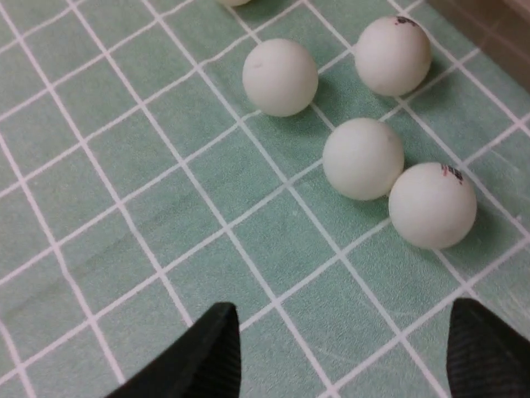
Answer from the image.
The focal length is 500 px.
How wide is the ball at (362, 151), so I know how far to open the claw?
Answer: roughly 39 millimeters
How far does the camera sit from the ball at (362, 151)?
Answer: roughly 231 millimeters
